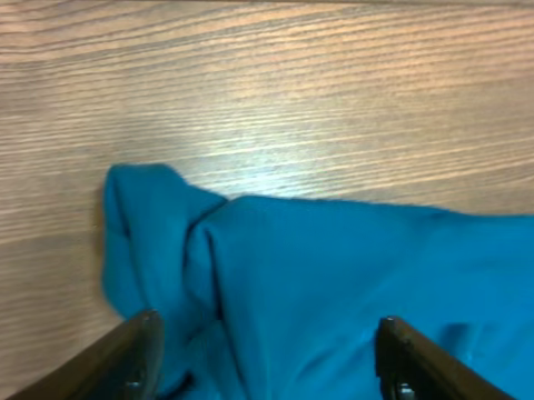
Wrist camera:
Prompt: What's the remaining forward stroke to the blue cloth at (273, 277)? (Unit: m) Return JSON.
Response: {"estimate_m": 0.132}

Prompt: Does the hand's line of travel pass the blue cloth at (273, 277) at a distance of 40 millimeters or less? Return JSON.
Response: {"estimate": false}

